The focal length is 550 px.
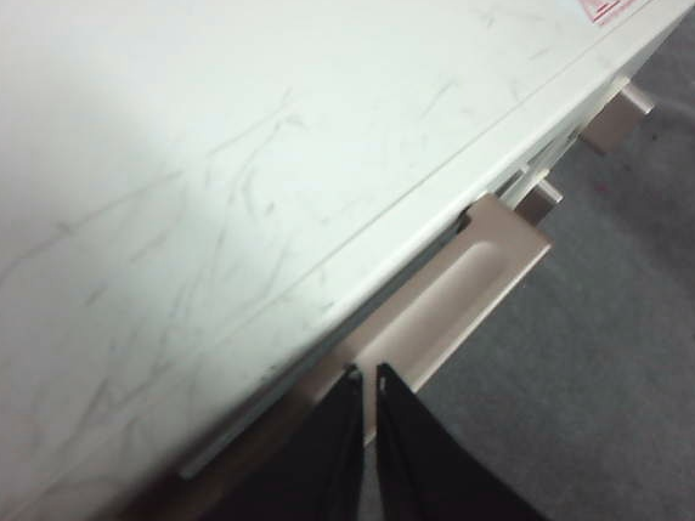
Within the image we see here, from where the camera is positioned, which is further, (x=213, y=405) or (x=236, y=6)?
(x=236, y=6)

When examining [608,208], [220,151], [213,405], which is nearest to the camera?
[213,405]

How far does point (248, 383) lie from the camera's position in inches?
4.84

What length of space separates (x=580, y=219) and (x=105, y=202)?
37.6 cm

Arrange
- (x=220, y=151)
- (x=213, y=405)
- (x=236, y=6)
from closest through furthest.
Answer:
(x=213, y=405)
(x=220, y=151)
(x=236, y=6)

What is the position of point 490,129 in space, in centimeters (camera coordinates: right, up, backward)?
(4.4, 4.0, -16.8)

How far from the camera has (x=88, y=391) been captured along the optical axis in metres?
0.12

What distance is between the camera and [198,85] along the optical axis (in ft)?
0.51

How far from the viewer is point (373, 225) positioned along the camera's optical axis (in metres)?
0.14

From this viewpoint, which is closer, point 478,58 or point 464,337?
point 464,337

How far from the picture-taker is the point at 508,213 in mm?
170

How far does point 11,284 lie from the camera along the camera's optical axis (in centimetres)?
12.3

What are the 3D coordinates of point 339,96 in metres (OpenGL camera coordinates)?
(-0.002, 0.048, -0.162)

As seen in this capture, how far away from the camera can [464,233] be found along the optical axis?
0.16m

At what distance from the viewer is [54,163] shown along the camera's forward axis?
0.14 m

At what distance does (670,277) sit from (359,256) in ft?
1.20

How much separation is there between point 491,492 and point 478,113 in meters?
0.12

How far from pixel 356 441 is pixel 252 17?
13.0 cm

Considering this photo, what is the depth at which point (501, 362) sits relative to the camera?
359 mm

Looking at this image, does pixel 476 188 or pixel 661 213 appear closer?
pixel 476 188

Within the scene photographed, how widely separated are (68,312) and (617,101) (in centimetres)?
23.6

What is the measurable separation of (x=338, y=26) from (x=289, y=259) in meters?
0.08

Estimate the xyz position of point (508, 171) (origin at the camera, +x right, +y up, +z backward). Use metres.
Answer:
(0.051, 0.028, -0.173)
